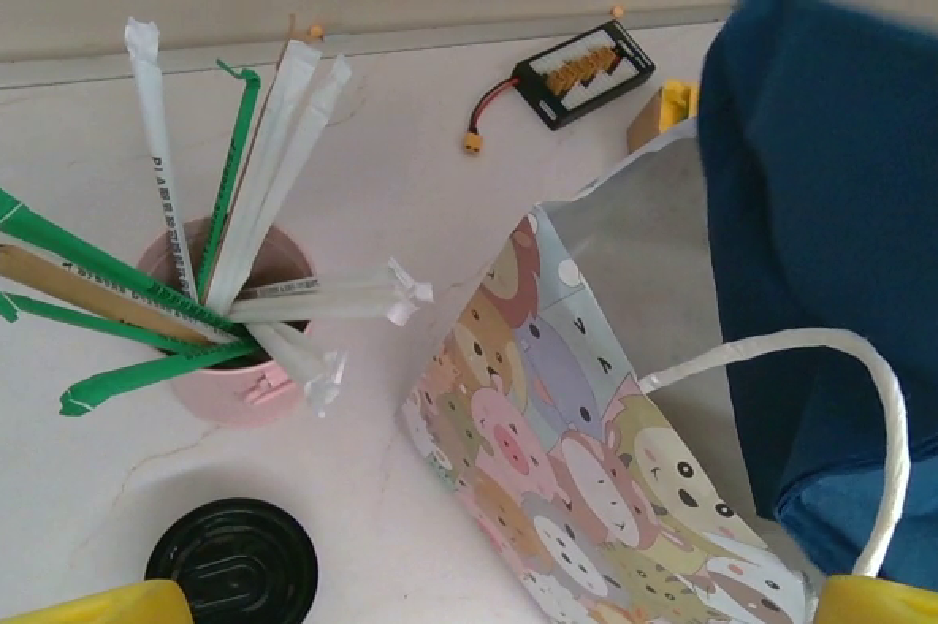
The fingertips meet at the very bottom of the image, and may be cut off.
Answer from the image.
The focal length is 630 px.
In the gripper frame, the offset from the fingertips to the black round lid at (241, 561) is 14.8 cm to the left, 18.1 cm down and 21.0 cm forward.
